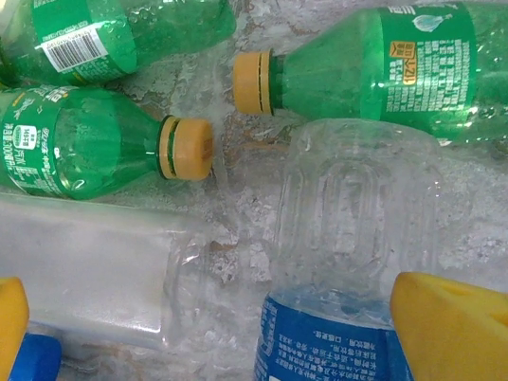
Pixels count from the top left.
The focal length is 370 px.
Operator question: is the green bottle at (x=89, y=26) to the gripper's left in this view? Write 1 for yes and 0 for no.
1

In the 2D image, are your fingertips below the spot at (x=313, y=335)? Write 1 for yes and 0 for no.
0.

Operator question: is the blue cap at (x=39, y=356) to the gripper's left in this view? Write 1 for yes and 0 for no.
1

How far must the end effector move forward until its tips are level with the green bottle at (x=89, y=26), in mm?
Roughly 126 mm.

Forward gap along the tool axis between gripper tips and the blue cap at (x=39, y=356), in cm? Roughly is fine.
5 cm more.

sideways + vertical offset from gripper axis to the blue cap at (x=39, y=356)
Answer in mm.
You'd move 84 mm left and 97 mm down.

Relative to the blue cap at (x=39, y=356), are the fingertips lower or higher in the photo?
In the photo, the fingertips appear higher than the blue cap at (x=39, y=356).

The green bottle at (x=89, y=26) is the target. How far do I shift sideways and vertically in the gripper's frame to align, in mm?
It's 59 mm left and 51 mm up.

